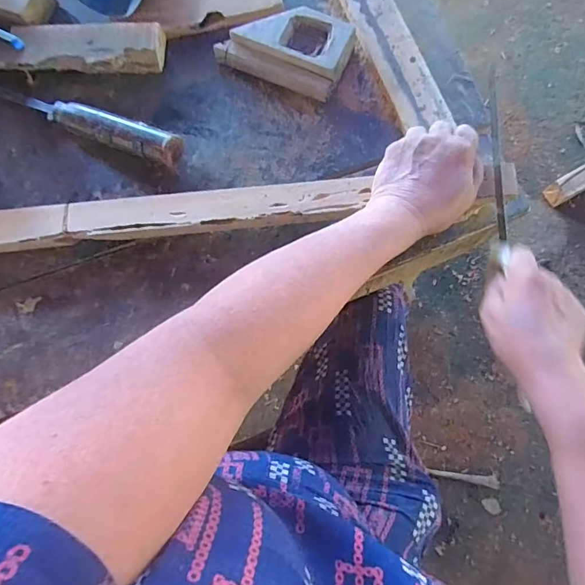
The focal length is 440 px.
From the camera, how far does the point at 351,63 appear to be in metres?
0.45

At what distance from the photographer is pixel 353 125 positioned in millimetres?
445

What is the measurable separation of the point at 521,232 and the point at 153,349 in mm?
1155

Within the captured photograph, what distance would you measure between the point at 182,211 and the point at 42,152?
0.17 meters

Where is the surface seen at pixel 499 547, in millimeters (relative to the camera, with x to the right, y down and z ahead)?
(482, 586, 968)

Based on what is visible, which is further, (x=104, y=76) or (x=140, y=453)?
(x=104, y=76)

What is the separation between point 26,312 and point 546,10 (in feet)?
5.31

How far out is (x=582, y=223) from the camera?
1092 millimetres

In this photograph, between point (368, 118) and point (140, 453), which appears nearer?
point (140, 453)

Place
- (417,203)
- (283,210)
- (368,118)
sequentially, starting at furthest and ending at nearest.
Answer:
(368,118) > (283,210) > (417,203)

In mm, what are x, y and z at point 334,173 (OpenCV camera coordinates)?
(46, -123, 440)

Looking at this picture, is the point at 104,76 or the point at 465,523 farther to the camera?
the point at 465,523

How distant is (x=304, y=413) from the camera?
1.608ft

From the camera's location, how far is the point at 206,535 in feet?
0.66

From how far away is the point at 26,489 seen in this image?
152mm

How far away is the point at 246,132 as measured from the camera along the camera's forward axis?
0.45m

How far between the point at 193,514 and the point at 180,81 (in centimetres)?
42.0

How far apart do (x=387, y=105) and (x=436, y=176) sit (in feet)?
0.45

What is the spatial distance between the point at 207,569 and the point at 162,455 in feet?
0.16

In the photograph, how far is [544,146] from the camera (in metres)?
1.15

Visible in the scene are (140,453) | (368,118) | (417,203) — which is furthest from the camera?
(368,118)

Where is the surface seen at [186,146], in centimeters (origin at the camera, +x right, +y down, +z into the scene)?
(-10.4, -14.9, 45.4)

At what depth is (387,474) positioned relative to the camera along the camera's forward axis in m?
0.44
